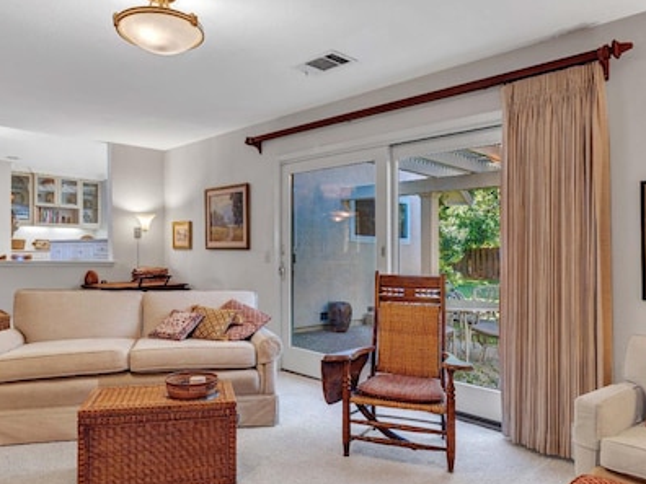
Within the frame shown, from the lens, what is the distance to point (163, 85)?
4001mm

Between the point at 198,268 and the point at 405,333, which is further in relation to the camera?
the point at 198,268

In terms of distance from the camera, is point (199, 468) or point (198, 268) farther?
point (198, 268)

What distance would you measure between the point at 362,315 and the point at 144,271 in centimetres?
302

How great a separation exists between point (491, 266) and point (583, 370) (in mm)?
969

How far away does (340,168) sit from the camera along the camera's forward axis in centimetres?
447

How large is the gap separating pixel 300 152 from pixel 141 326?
2108 mm

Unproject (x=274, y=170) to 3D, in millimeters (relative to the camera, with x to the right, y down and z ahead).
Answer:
(-487, -725, 4965)

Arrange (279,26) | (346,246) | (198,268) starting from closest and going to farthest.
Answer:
(279,26), (346,246), (198,268)

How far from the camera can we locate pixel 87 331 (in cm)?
371

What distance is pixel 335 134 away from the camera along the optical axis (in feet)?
14.4

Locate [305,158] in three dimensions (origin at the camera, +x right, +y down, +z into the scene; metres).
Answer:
(-0.17, -0.80, 4.73)

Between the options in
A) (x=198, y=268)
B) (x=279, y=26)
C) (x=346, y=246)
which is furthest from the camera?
(x=198, y=268)

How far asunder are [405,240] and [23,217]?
7.48 meters

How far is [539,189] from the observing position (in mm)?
3007

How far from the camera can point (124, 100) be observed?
438 cm

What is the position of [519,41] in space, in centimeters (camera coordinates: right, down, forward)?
(123, -126, 309)

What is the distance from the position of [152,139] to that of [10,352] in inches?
132

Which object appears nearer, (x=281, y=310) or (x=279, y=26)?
(x=279, y=26)

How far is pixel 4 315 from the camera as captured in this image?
4.82m

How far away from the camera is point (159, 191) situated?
6.45 metres

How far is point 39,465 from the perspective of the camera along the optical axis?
8.94 ft

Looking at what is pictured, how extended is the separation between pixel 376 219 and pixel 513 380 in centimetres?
165
